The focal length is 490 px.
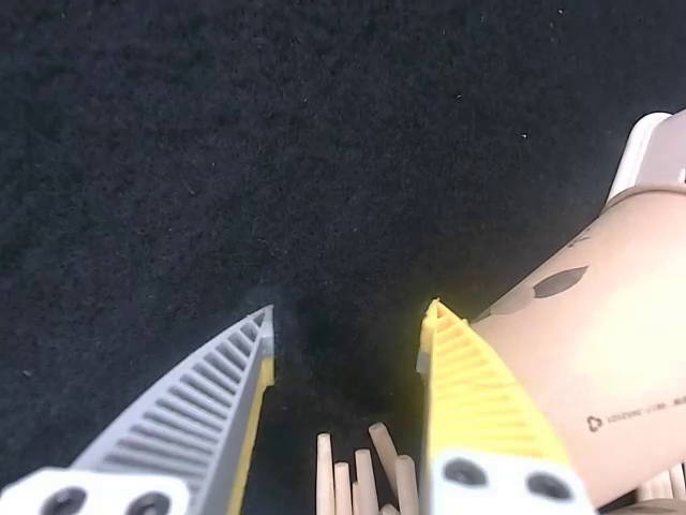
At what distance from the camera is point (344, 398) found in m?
0.150

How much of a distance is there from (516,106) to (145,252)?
0.139 metres

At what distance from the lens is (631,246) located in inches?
4.87

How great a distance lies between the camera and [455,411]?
0.089 metres

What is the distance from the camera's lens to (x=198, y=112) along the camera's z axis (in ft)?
0.489

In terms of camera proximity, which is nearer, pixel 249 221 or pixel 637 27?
pixel 249 221

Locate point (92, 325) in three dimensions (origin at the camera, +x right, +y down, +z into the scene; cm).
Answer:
(-6.5, 2.1, 13.4)

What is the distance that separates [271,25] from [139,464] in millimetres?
134

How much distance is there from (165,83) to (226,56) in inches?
0.82

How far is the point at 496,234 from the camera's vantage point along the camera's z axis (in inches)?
6.75

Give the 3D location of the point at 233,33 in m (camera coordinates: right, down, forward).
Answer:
(-0.031, -0.069, 0.155)

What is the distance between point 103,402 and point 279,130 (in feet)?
0.308

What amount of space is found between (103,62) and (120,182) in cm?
3.6

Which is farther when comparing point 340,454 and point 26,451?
point 340,454

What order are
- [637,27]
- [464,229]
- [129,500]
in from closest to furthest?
[129,500], [464,229], [637,27]

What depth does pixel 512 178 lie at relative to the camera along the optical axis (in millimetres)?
176

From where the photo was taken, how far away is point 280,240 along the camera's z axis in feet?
0.494

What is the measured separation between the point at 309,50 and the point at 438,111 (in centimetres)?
4.9

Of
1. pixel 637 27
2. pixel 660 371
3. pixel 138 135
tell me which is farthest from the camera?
pixel 637 27

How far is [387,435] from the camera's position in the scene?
0.491ft

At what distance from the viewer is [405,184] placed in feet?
0.539

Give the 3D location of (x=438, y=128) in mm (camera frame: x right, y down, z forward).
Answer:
(38, -43, 170)

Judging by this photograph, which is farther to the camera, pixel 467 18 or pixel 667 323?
pixel 467 18
